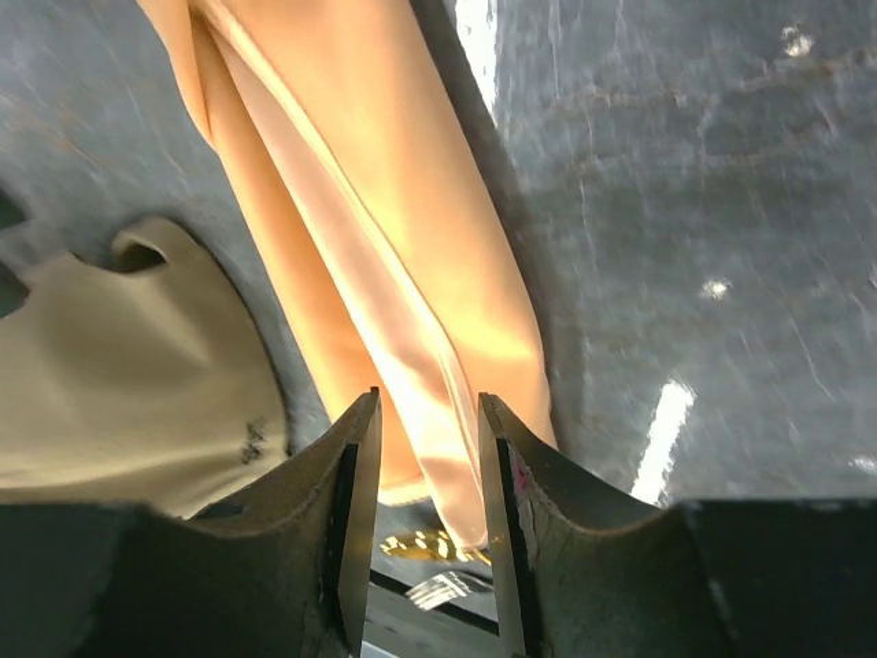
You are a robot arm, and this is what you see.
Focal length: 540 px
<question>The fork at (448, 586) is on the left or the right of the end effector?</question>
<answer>To reach the fork at (448, 586), the hand has to go right.</answer>
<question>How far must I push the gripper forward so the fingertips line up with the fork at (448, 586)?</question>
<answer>The forward offset of the fork at (448, 586) from the gripper's fingertips along the gripper's axis is 20mm.</answer>
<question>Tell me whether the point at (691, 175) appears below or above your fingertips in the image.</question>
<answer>The point at (691, 175) appears above the fingertips in the image.</answer>
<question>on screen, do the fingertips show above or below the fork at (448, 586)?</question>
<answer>In the photo, the fingertips are above the fork at (448, 586).</answer>
